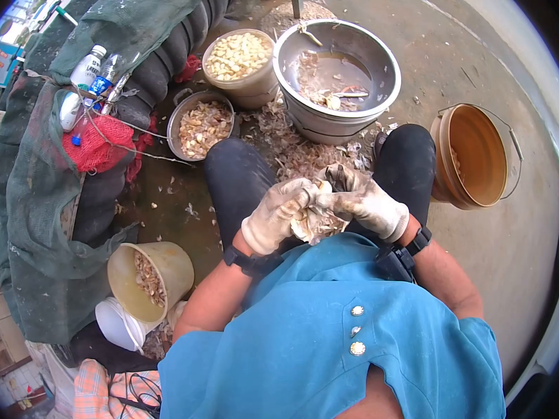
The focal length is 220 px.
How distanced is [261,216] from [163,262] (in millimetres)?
561

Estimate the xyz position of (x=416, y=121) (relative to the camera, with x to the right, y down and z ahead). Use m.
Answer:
(0.616, -0.391, 0.751)

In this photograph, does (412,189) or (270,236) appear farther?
(412,189)

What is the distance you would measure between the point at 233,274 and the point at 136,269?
0.74 meters

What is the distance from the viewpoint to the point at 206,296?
297mm

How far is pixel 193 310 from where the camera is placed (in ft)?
0.95

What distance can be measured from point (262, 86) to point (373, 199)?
592 mm

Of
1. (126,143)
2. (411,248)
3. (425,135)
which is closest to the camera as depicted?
(411,248)

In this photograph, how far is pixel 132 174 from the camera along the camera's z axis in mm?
847

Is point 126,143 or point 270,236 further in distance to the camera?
point 126,143

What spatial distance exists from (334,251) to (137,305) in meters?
0.86

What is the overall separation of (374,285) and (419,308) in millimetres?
72

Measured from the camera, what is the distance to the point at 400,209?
26.2cm

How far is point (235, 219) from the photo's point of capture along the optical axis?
0.40m

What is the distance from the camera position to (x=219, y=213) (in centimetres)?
41.5

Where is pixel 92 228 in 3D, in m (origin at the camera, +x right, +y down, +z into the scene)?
(-0.632, 0.062, 0.520)

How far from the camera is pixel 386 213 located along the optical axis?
26.0cm

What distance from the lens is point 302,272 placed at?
330 mm

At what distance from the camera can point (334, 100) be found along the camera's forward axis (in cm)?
48.5

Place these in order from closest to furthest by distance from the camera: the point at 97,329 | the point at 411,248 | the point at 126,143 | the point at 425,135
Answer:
the point at 411,248 → the point at 425,135 → the point at 126,143 → the point at 97,329

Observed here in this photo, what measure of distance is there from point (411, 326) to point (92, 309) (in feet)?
3.37

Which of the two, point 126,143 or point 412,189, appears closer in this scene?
point 412,189

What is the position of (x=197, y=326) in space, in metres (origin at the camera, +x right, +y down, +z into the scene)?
(-0.126, 0.183, 0.280)
